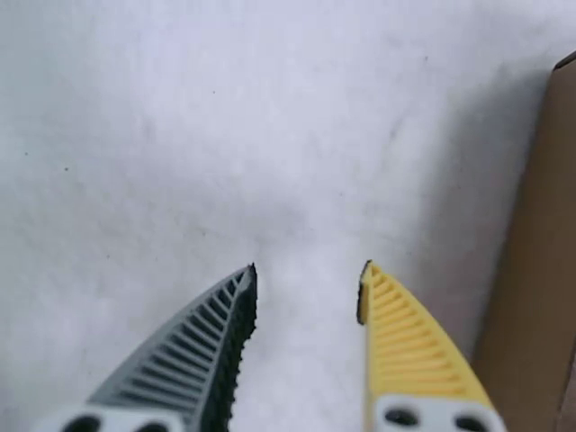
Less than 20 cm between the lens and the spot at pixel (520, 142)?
yes

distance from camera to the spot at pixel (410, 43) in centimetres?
approximately 15.4 cm

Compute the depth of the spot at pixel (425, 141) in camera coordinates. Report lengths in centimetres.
approximately 15.3 cm

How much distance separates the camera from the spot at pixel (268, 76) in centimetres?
approximately 15.5 cm

